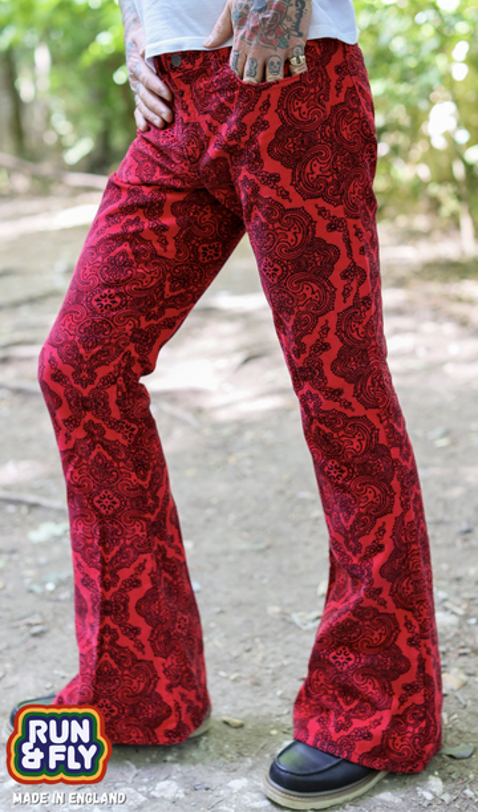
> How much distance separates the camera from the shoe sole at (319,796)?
Approximately 1.78 m.
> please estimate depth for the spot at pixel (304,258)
Approximately 1.62 m.
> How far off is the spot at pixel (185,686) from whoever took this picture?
Approximately 1.89 m.
